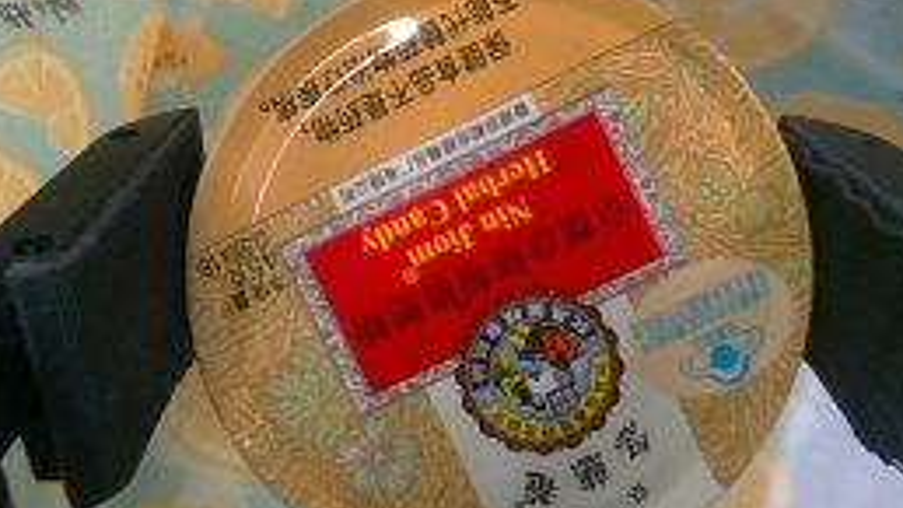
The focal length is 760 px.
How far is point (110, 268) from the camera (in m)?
0.072
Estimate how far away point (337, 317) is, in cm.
7.9
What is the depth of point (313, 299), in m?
0.079
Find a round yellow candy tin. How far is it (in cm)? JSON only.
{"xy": [498, 246], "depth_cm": 7.8}
